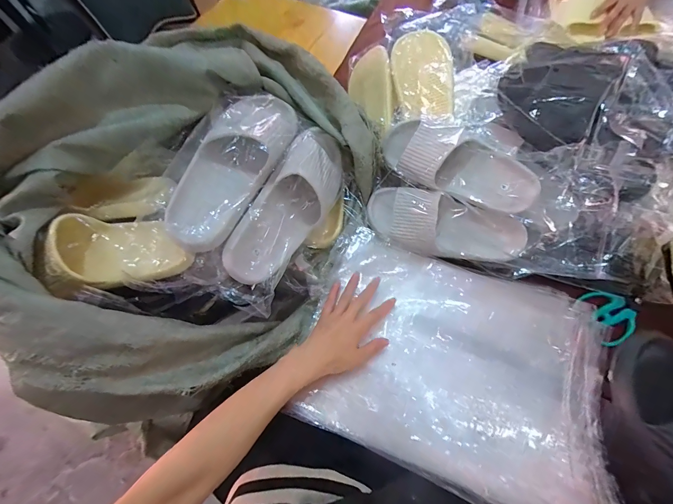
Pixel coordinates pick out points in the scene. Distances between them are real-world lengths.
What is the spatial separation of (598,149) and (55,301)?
743 mm

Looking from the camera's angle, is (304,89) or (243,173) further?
(304,89)

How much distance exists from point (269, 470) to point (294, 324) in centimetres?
20.3

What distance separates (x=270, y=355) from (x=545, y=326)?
0.433 m

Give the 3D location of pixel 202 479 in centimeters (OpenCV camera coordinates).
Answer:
(-13.8, 23.6, 32.2)

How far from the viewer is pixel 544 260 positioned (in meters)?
0.512

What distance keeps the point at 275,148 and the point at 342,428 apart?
402mm

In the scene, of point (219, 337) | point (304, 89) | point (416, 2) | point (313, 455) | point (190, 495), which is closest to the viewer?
point (190, 495)

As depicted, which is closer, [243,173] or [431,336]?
[243,173]

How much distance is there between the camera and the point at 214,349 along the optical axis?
0.484 m

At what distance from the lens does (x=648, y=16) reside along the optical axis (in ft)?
2.537

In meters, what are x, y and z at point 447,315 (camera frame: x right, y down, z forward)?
(0.182, 0.103, 0.509)

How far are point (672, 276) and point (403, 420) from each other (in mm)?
544

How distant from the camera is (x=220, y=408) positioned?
0.368 m

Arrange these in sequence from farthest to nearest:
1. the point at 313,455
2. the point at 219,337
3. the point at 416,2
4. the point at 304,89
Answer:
the point at 416,2 → the point at 304,89 → the point at 219,337 → the point at 313,455

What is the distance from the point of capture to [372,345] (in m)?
0.477

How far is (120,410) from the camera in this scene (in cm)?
48.3

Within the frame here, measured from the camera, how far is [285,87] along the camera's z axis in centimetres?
54.8

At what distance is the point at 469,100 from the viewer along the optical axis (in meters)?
0.598

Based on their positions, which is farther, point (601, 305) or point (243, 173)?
point (601, 305)

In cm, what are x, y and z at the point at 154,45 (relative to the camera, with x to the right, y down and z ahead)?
(-30.5, -34.7, 52.3)

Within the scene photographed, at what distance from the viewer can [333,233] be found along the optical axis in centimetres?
56.3

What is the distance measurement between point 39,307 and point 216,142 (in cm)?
28.9
